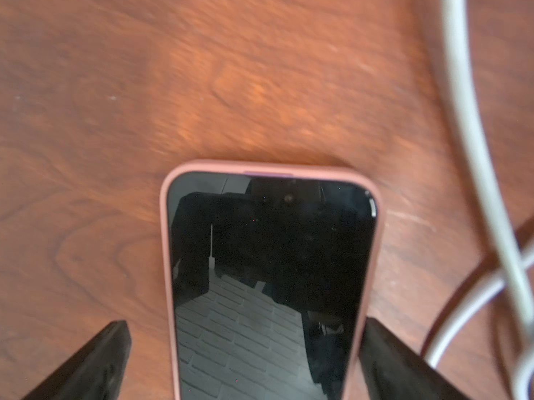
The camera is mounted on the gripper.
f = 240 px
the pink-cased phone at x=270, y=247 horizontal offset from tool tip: 0.009 meters right
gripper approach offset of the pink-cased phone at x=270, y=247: 0.007 meters
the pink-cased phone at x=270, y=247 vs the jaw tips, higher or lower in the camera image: higher
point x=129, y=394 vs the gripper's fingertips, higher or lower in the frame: lower
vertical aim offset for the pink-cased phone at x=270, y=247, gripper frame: 0.030 meters up
